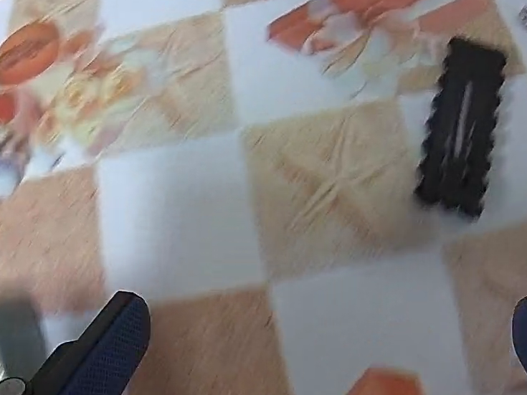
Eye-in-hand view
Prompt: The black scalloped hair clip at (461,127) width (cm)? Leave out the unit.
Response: 3

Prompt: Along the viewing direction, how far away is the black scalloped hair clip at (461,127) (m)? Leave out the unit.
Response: 0.17

